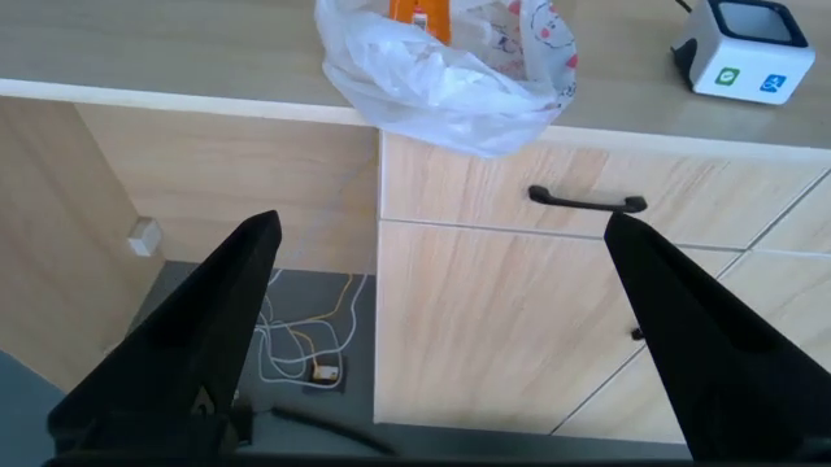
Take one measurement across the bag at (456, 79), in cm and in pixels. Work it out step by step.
Physical size: about 23.8 cm
Opposite edges: (329, 79), (574, 79)
Size in the image = 574 - 329 = 245 px
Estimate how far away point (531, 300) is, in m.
0.616
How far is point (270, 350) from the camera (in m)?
1.219
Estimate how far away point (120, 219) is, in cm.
113.0
